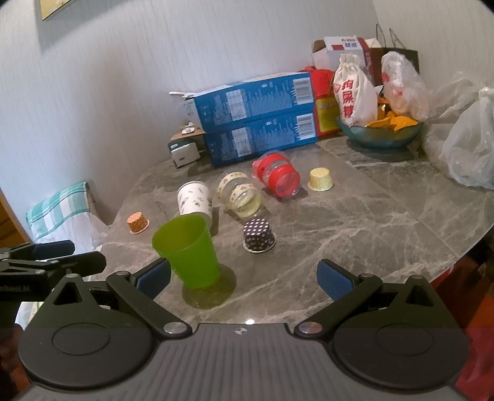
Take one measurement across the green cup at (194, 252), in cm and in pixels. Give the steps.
Real span ≈ 9.8 cm
Edge pixels: (168, 221), (217, 278)
Span in the image = √((217 − 168)² + (278 − 221)²) = 75 px
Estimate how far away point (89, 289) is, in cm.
7.3
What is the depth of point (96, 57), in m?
0.572
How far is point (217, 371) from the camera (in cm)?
4.1
